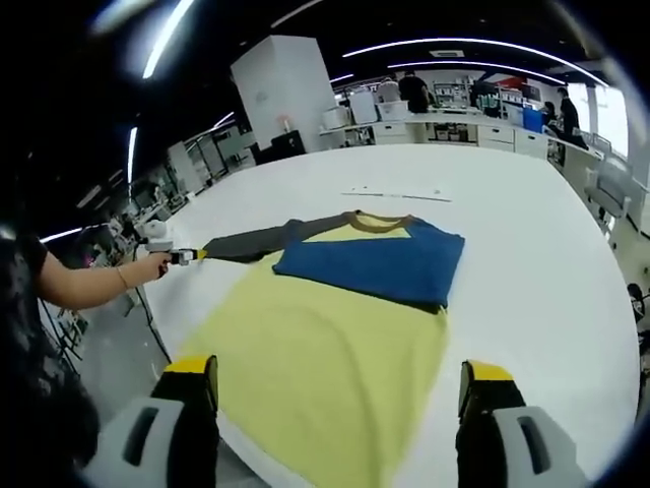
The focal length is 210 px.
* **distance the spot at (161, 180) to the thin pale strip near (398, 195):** 5.8 m
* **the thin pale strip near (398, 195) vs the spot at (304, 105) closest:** the thin pale strip near (398, 195)
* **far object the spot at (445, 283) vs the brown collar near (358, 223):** the brown collar near (358, 223)
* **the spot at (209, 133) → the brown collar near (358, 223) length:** 6.0 m
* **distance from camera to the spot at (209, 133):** 4.2 m
